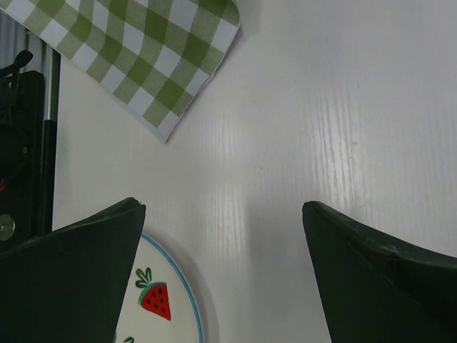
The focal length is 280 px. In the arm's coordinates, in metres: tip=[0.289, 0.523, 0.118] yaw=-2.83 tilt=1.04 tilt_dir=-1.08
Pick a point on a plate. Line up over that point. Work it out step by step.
Plate: pixel (159, 312)
Where the gripper would land: (255, 209)
Offset right in the image ≈ -0.087 m
Offset up in the image ≈ -0.091 m
Image right, in the arm's axes = (cos(yaw), sin(yaw)) = (cos(-2.83), sin(-2.83)) = (-0.952, -0.307)
Image up, in the arm's axes = (-sin(yaw), cos(yaw)) = (0.307, -0.952)
Move = offset right × image right + offset up × image up = -0.087 × (-0.952, -0.307) + (-0.091) × (0.307, -0.952) = (0.055, 0.113) m
Goal = tip + move = (0.289, 0.523) + (0.055, 0.113) = (0.344, 0.636) m
Distance to move = √(0.055² + 0.113²) = 0.126 m
Lined up to begin with (within 0.02 m)? 0.126 ≥ 0.02, so no
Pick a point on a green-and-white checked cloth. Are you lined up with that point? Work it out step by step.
Green-and-white checked cloth: pixel (153, 51)
Where the gripper would land: (255, 209)
Offset right in the image ≈ -0.102 m
Offset up in the image ≈ 0.157 m
Image right, in the arm's axes = (cos(yaw), sin(yaw)) = (cos(-2.83), sin(-2.83)) = (-0.952, -0.307)
Image up, in the arm's axes = (-sin(yaw), cos(yaw)) = (0.307, -0.952)
Move = offset right × image right + offset up × image up = -0.102 × (-0.952, -0.307) + 0.157 × (0.307, -0.952) = (0.145, -0.118) m
Goal = tip + move = (0.289, 0.523) + (0.145, -0.118) = (0.434, 0.405) m
Distance to move = √(0.145² + (-0.118)²) = 0.187 m
Lined up (within 0.02 m)? 0.187 ≥ 0.02, so no
